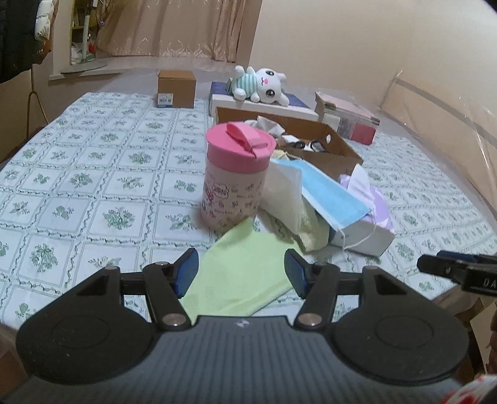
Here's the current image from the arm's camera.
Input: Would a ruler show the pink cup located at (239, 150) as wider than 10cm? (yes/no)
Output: no
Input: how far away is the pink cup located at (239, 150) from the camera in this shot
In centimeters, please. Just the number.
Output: 25.9
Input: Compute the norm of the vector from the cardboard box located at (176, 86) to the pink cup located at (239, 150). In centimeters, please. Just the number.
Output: 52.4
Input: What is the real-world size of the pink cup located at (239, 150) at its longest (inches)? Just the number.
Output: 5.5
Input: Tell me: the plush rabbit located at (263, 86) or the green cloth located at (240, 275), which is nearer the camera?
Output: green cloth
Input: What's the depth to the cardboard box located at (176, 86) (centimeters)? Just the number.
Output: 64.4
